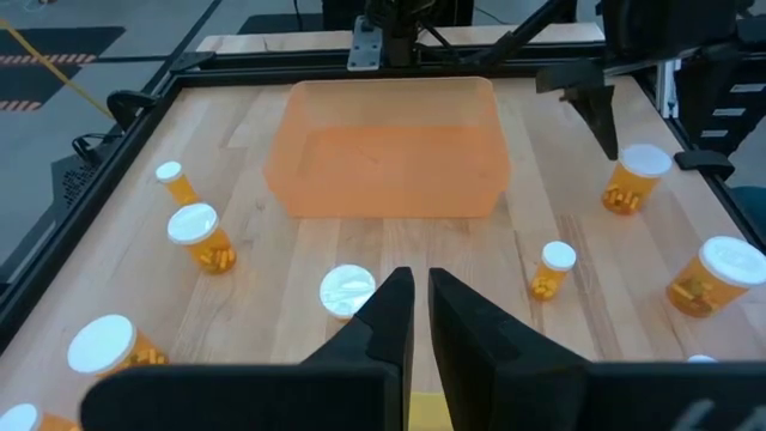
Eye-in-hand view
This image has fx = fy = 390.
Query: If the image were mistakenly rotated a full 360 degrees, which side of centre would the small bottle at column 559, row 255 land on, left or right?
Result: right
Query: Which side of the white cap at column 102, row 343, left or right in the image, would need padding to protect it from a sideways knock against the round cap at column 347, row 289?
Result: right
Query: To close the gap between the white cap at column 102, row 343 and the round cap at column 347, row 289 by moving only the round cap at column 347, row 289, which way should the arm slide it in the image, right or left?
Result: left
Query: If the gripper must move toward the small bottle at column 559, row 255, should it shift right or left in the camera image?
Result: right
